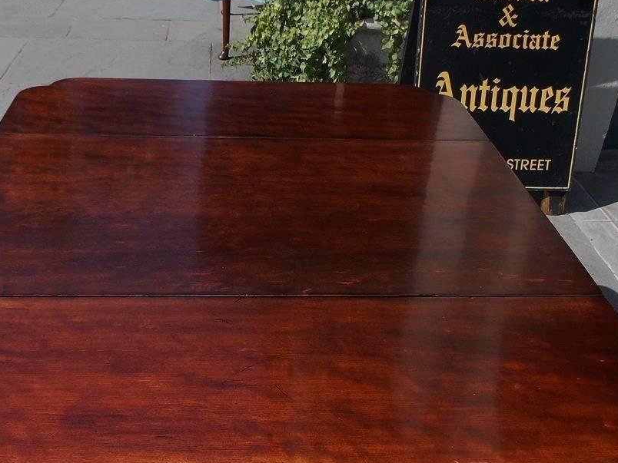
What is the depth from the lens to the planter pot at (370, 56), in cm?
430.5
